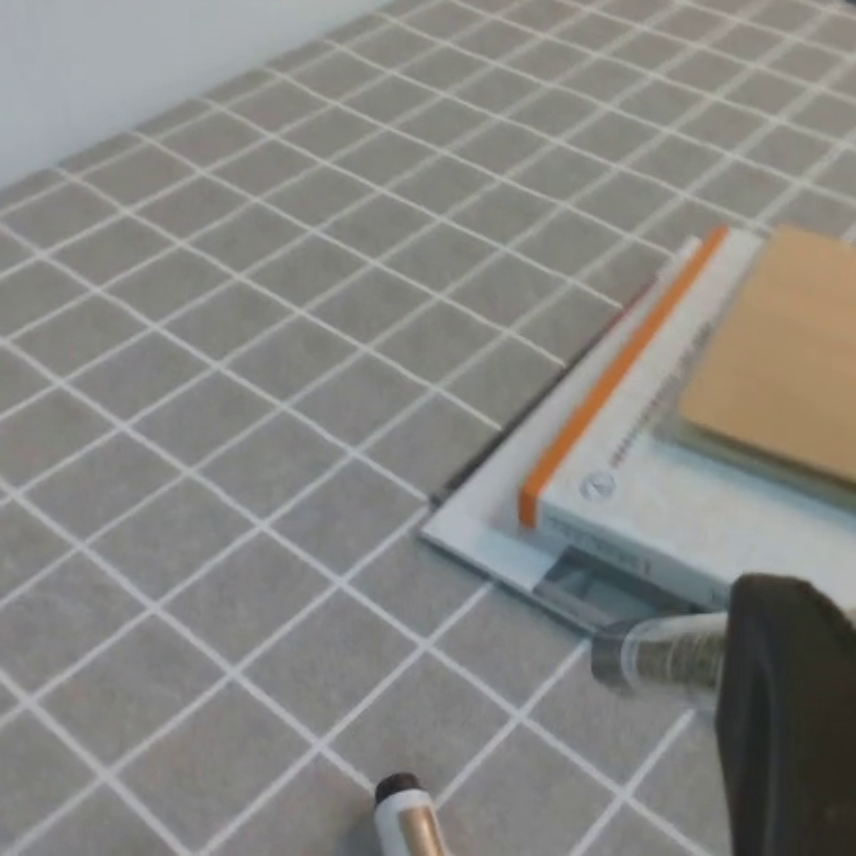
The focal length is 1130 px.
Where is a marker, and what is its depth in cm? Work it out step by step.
Pixel: (407, 827)
Edge pixels: (377, 826), (433, 811)
Size in pixels = sqrt((433 - 377)^2 + (826 - 811)^2) = 58 px
Real size ≈ 1.6 cm
Depth = focal length * real size / size in pixels = 1130 * 1.6 / 58 = 31.2 cm
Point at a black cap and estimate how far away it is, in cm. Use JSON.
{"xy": [398, 782], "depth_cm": 31.9}
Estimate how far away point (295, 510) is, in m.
0.41
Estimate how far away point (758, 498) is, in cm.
39.1
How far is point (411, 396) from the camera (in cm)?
45.9
